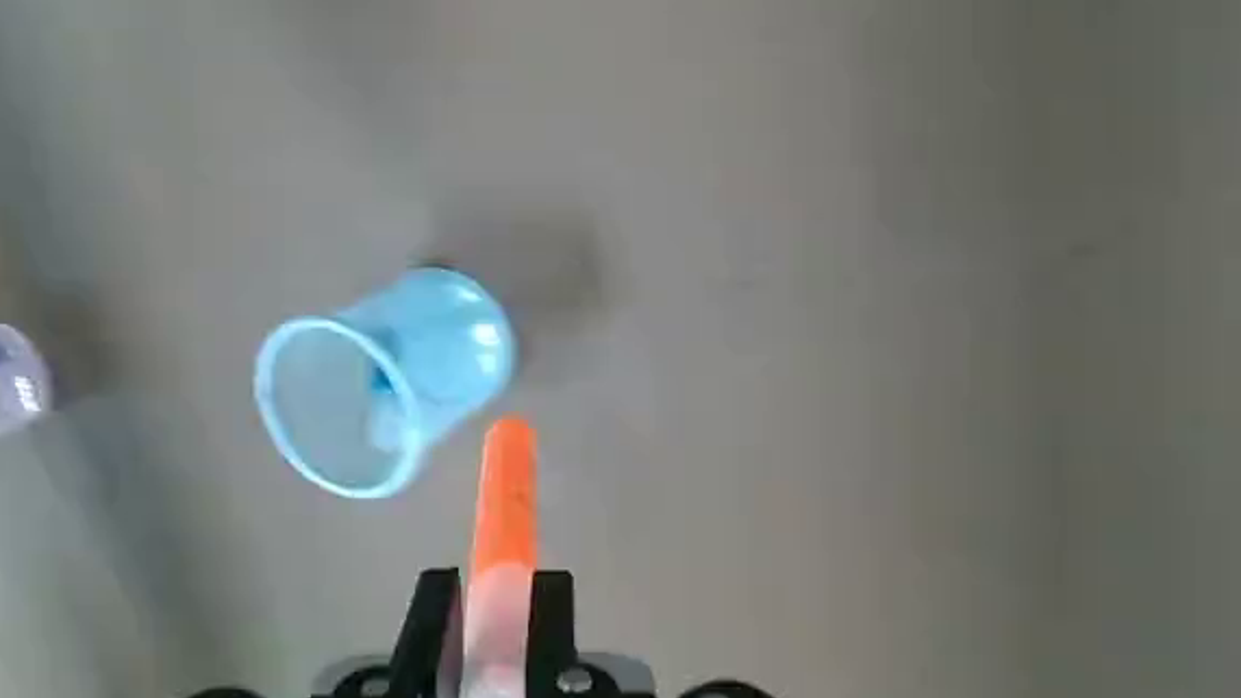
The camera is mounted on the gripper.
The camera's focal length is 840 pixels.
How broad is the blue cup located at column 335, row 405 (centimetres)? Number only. 7.7
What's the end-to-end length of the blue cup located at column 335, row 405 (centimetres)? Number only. 13.0
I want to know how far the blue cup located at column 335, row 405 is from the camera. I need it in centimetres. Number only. 42.6
